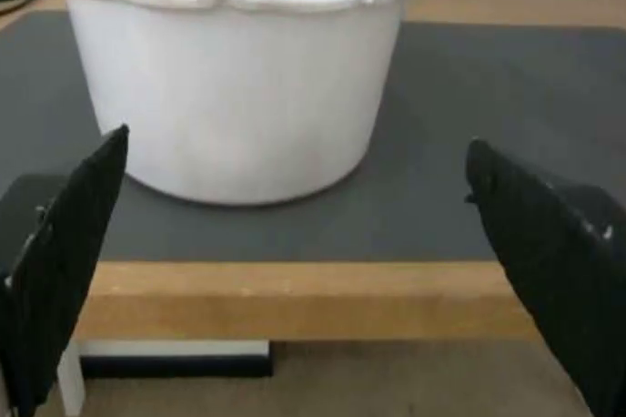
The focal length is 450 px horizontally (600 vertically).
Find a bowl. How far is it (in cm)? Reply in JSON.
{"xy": [235, 60], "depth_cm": 21.6}
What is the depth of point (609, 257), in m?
0.08
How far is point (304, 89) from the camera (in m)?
0.23
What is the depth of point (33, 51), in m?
0.45
